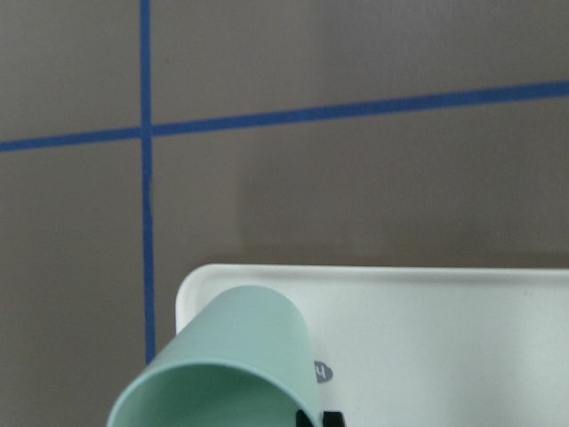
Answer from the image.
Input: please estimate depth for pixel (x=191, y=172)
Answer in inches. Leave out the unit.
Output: 12.9
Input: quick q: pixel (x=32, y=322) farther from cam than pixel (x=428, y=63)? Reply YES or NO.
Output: YES.
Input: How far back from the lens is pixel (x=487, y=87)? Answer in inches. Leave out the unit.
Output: 10.4
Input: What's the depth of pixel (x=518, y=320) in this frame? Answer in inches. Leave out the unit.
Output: 10.2
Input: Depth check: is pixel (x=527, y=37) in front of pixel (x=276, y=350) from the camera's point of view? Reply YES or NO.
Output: NO.
